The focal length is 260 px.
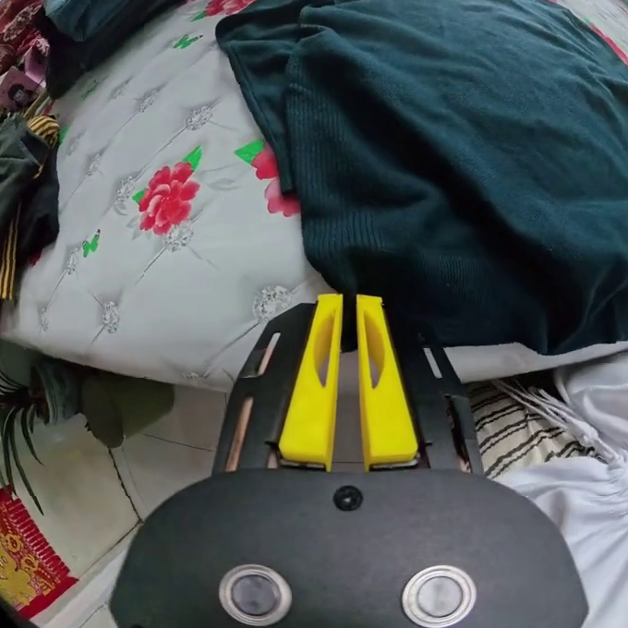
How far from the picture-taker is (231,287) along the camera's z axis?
204 mm

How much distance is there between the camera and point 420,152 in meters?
0.17

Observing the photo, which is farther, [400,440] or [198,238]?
[198,238]

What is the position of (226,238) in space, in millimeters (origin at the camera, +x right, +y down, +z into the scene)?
(-74, -61, 206)

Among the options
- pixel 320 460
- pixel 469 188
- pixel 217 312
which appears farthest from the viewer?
pixel 217 312

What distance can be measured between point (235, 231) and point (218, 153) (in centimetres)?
8.8

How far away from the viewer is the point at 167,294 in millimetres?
216

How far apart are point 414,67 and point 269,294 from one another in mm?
249

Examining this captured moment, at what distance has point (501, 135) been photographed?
151 millimetres

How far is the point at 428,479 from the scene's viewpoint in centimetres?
4.9

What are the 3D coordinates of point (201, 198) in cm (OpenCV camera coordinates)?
(-10.6, -10.3, 21.4)

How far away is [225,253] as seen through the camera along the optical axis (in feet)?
0.68

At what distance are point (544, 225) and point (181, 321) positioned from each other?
0.31 m

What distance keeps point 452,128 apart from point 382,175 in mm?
78

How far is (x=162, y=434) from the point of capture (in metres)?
1.19

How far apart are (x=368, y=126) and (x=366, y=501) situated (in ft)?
0.77

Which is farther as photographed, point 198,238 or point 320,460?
point 198,238

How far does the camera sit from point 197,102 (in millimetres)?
220

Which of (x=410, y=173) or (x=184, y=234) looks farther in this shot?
(x=184, y=234)

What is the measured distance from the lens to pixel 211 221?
210 millimetres

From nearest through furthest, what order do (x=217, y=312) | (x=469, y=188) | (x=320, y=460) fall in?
1. (x=320, y=460)
2. (x=469, y=188)
3. (x=217, y=312)

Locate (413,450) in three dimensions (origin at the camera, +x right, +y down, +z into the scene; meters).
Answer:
(0.025, 0.037, 0.061)

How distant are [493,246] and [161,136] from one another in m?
0.36
